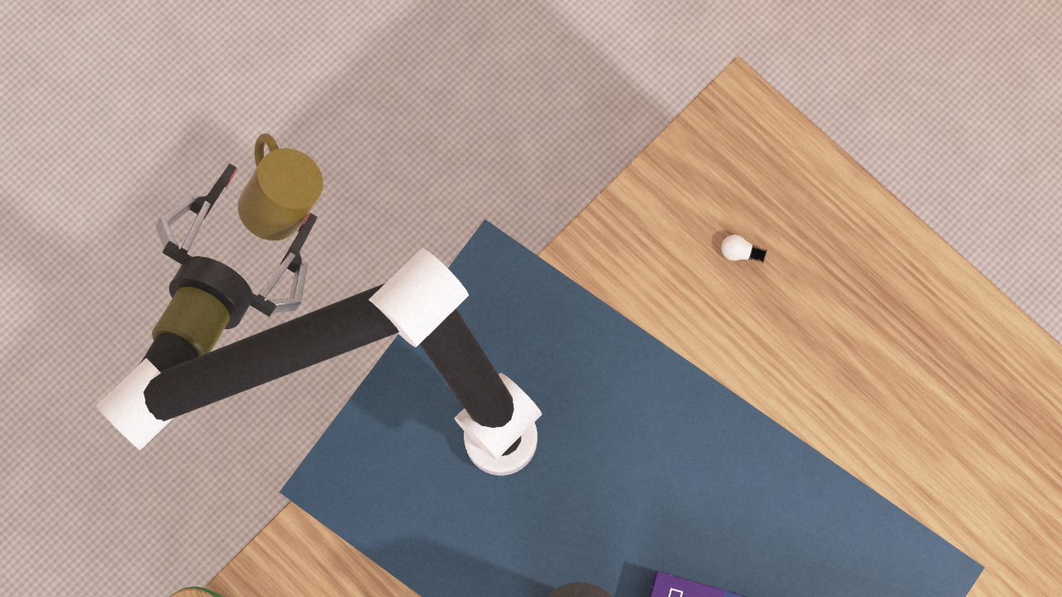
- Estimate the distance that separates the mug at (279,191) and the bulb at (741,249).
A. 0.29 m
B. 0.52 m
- B
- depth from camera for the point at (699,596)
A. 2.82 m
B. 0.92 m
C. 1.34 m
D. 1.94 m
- D
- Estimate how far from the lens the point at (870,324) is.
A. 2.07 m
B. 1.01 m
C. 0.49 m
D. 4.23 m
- A
